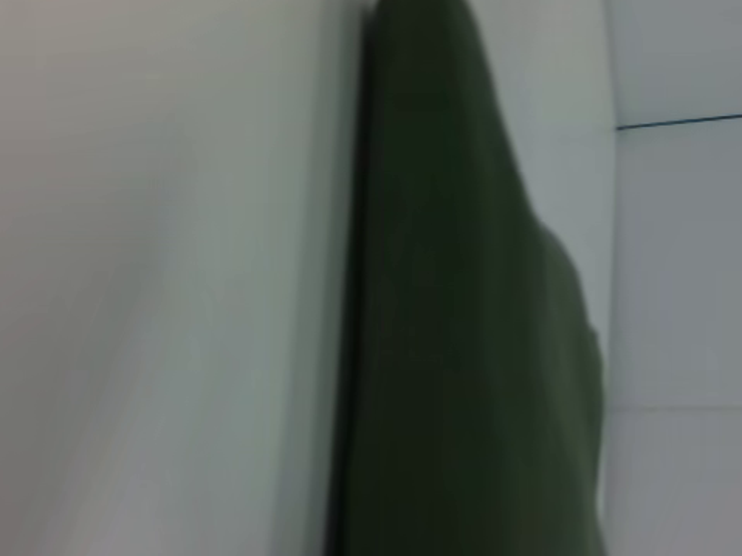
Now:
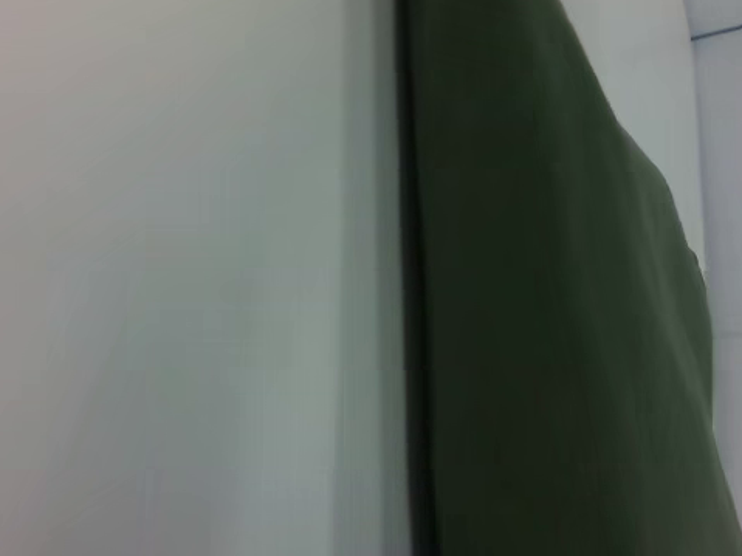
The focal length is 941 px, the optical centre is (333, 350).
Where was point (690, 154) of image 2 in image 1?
[604, 235]
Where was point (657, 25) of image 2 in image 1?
[586, 115]
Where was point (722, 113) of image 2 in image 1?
[638, 201]
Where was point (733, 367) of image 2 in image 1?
[625, 438]
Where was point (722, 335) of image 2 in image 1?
[618, 407]
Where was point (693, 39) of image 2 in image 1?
[618, 129]
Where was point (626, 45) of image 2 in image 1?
[556, 132]
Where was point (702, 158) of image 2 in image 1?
[615, 240]
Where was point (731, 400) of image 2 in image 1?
[621, 469]
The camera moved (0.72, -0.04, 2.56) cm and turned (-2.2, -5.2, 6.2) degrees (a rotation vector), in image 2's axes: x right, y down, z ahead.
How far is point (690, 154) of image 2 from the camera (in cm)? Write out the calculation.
In image 1: (604, 235)
Lens distortion: small
With the camera's turn undone = (604, 235) rotated by (2.2, 5.2, -6.2) degrees = (684, 160)
Disparity in x = 684 - 690 = -6 px, too small to triangulate
Estimated depth ≈ 87.7 cm
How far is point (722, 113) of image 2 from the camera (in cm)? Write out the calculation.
In image 1: (638, 201)
Lens distortion: small
With the camera's turn undone = (638, 201) rotated by (2.2, 5.2, -6.2) degrees = (717, 120)
Disparity in y = 120 - 113 = 7 px, too small to triangulate
Estimated depth ≈ 101.3 cm
